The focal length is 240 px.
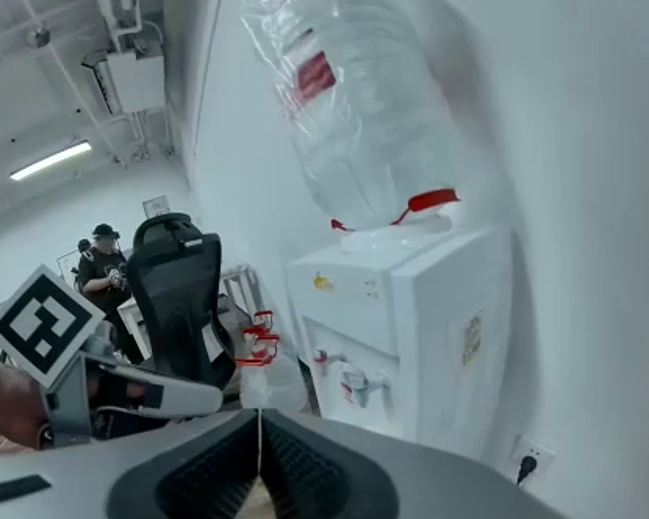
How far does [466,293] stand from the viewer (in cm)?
27.4

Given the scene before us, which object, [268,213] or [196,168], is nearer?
[268,213]

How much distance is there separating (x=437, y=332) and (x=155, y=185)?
4.044m

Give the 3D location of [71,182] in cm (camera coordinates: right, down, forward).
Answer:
(-372.4, -136.3, 227.4)

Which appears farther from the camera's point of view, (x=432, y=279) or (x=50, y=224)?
(x=50, y=224)

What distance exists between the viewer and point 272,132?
877 millimetres

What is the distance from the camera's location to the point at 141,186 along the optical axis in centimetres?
289.0

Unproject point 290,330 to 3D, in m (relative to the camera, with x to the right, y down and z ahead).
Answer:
(-0.200, 0.433, 1.386)

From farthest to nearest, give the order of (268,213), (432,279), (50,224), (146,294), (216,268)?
1. (50,224)
2. (268,213)
3. (216,268)
4. (146,294)
5. (432,279)

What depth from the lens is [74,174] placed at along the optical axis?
227.2 cm

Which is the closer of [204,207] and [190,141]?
[190,141]

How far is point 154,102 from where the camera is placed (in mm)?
1896

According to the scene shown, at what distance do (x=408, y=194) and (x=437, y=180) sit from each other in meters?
0.043

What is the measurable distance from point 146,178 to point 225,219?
2.310 m

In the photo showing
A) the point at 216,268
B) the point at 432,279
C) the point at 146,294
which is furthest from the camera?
the point at 216,268

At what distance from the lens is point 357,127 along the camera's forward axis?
291 mm

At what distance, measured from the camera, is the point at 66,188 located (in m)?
2.232

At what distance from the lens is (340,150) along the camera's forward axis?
1.031 feet

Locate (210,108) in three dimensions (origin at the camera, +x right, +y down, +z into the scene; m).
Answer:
(-0.732, -1.084, 1.398)

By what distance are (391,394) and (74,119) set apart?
3.851 m

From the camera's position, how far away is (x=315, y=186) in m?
0.391

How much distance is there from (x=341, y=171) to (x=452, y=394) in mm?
338

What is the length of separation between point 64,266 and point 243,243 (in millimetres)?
3114
